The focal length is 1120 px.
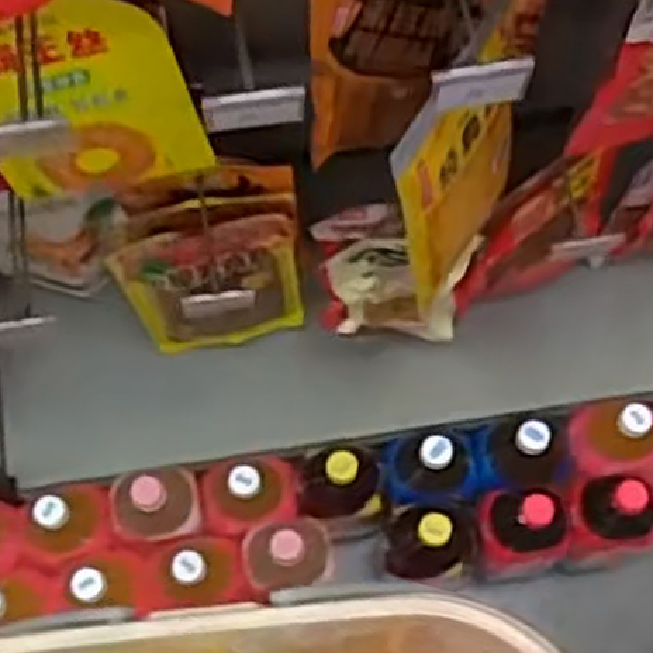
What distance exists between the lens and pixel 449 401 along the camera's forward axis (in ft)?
4.101

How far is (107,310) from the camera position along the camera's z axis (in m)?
1.223

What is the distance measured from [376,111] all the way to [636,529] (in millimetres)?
501

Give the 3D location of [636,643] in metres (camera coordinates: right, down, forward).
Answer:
(0.339, 0.347, 1.216)

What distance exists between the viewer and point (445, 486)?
1149mm

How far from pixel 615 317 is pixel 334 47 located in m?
0.544

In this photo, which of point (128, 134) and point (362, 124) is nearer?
point (128, 134)

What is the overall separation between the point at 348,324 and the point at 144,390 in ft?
0.780

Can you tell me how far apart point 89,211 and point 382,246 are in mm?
298

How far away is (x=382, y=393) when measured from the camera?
1245 millimetres

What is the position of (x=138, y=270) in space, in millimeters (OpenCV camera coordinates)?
(-173, -50, 1033)

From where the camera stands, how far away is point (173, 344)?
46.95 inches

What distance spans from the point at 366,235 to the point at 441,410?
0.290 metres

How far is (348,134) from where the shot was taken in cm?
97.5

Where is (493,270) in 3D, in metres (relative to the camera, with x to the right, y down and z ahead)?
(0.164, -0.054, 1.114)

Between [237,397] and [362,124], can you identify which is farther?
[237,397]

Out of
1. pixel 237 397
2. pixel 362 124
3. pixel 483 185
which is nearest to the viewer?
pixel 483 185

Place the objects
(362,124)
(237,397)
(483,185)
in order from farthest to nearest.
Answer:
(237,397)
(362,124)
(483,185)

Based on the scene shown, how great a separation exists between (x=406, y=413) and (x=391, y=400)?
2.1 centimetres

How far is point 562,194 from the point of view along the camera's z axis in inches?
40.57

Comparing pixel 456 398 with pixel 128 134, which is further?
pixel 456 398

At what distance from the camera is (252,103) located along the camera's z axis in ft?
2.207

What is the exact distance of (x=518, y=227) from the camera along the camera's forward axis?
104.6cm
